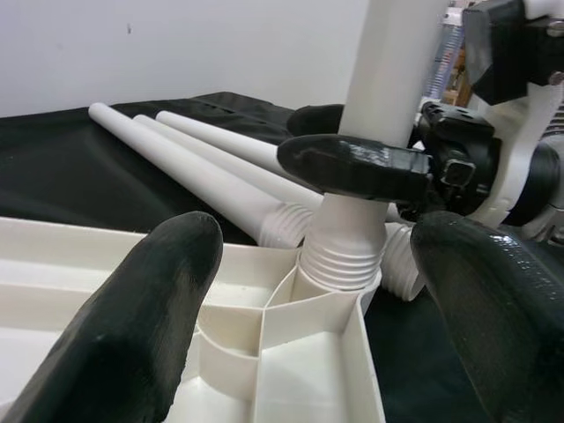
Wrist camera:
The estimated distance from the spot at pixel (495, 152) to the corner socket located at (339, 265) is 9.5 centimetres.
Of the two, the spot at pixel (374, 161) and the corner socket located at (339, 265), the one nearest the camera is the spot at pixel (374, 161).
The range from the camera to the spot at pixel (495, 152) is 16.9 centimetres.
